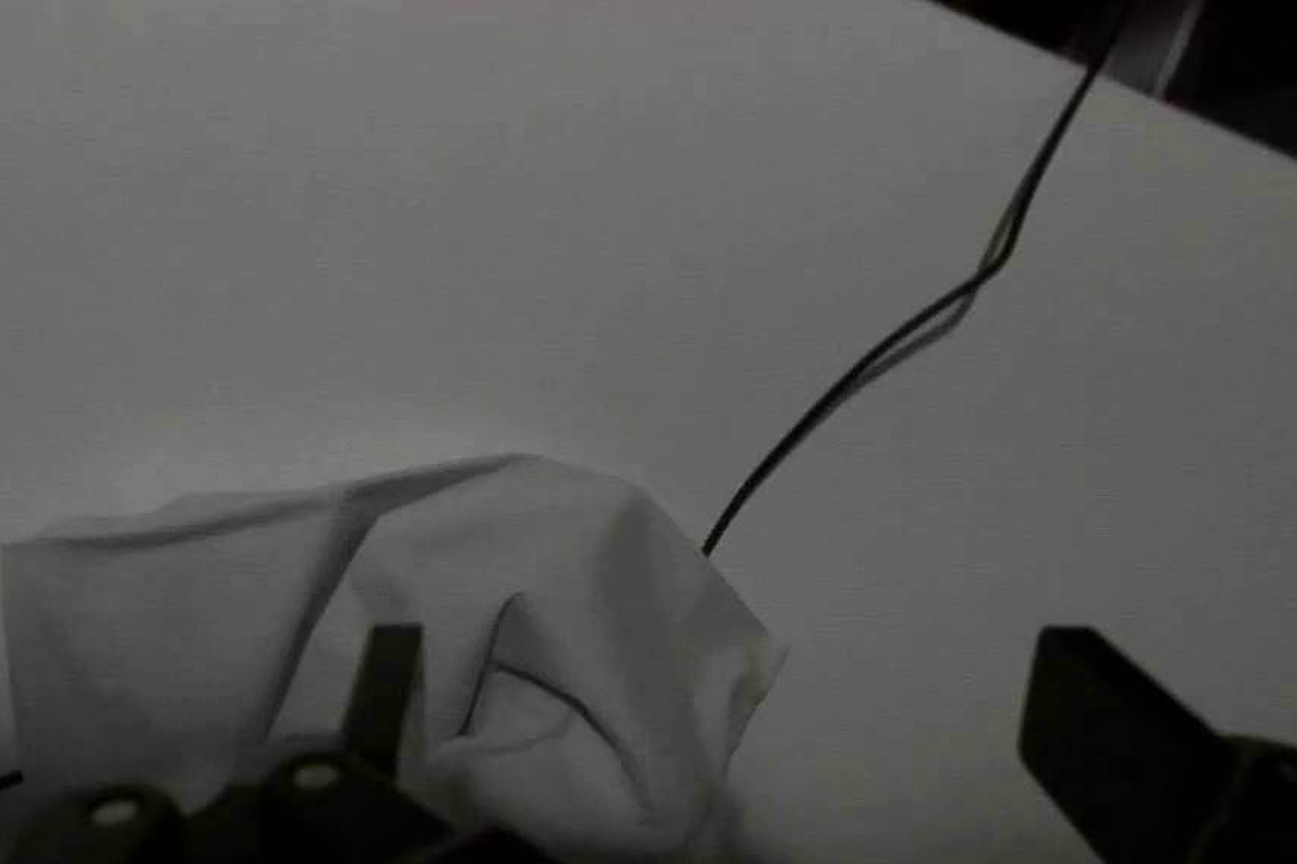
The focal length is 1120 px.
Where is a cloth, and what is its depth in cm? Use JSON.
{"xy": [197, 608], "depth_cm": 34.1}
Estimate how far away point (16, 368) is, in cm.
32.2
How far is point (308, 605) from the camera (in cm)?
34.8
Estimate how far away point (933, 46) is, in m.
0.37
